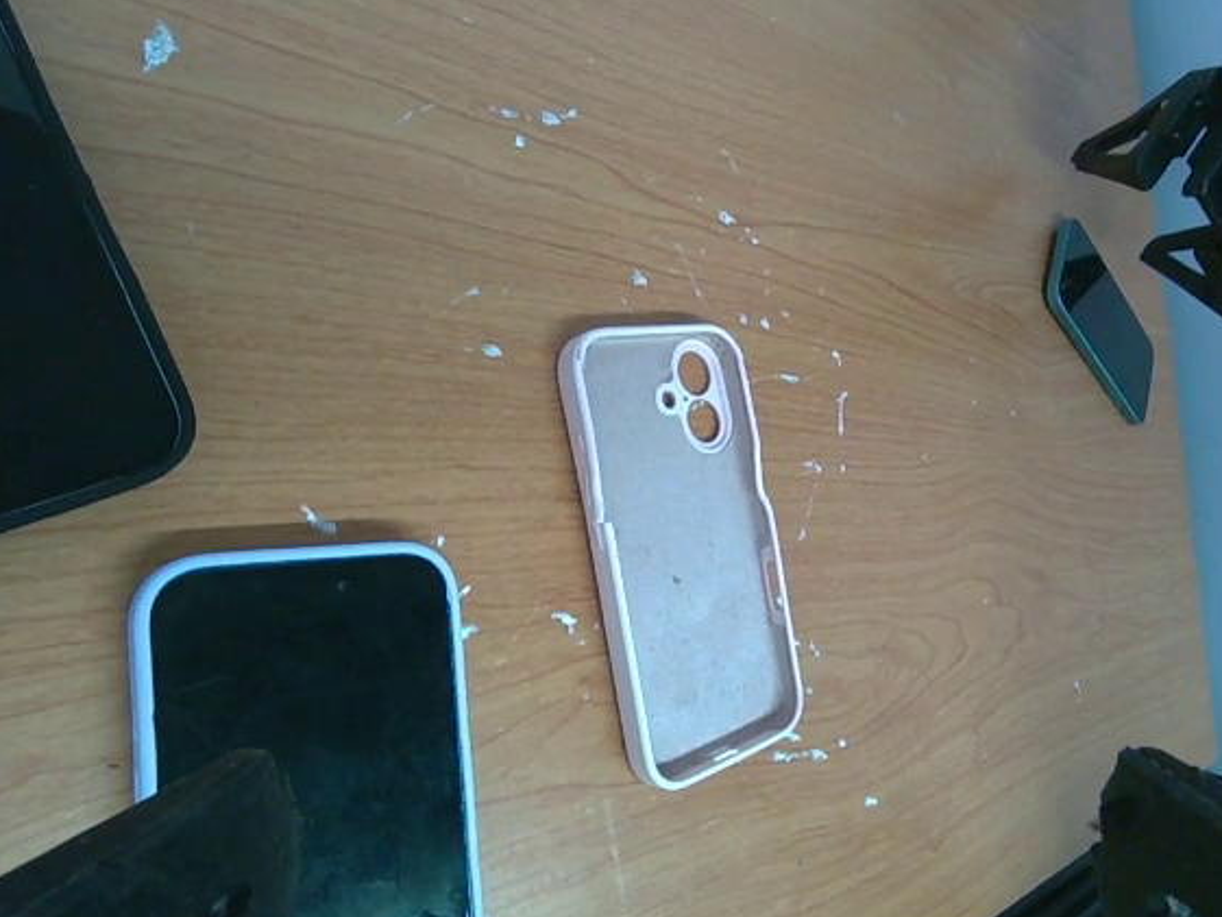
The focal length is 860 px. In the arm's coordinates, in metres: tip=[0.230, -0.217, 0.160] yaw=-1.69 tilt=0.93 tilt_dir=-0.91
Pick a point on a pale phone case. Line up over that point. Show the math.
Pale phone case: at (678, 510)
Going straight down, the gripper lands at: (277, 717)
Error right in the image ~ 0.129 m
Error up in the image ~ 0.061 m
Image right, in the arm's axes = (cos(yaw), sin(yaw)) = (cos(-1.69), sin(-1.69)) = (-0.119, -0.993)
Image up, in the arm's axes = (-sin(yaw), cos(yaw)) = (0.993, -0.119)
Move = error right * image right + error up * image up = 0.129 * (-0.119, -0.993) + 0.061 * (0.993, -0.119) = (0.045, -0.135) m
New position = tip + move = (0.230, -0.217) + (0.045, -0.135) = (0.275, -0.352) m
Length of the move = sqrt(0.045**2 + (-0.135)**2) = 0.142 m
Already lined up (within 0.02 m)? 0.142 >= 0.02, so no
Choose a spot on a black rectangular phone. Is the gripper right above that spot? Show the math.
Black rectangular phone: at (92, 410)
Going straight down, the gripper lands at: (277, 717)
Error right in the image ~ -0.043 m
Error up in the image ~ 0.065 m
Image right, in the arm's axes = (cos(yaw), sin(yaw)) = (cos(-1.69), sin(-1.69)) = (-0.119, -0.993)
Image up, in the arm's axes = (-sin(yaw), cos(yaw)) = (0.993, -0.119)
Move = error right * image right + error up * image up = -0.043 * (-0.119, -0.993) + 0.065 * (0.993, -0.119) = (0.070, 0.035) m
New position = tip + move = (0.230, -0.217) + (0.070, 0.035) = (0.300, -0.182) m
Length of the move = sqrt(0.070**2 + 0.035**2) = 0.078 m
Lined up (within 0.02 m)? 0.078 >= 0.02, so no
